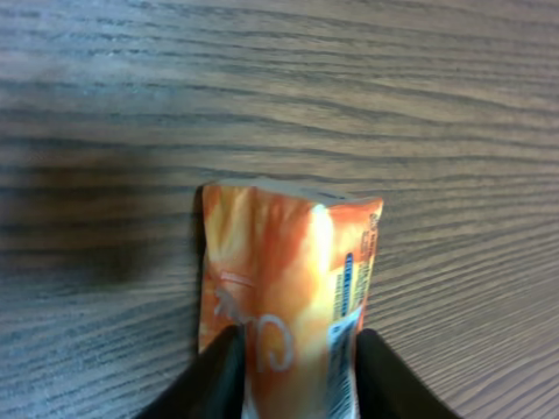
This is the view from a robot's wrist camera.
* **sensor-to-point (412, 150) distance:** 15.9 centimetres
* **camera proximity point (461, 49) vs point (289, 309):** Point (289, 309)
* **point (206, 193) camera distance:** 11.7 centimetres
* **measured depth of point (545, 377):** 25.2 centimetres
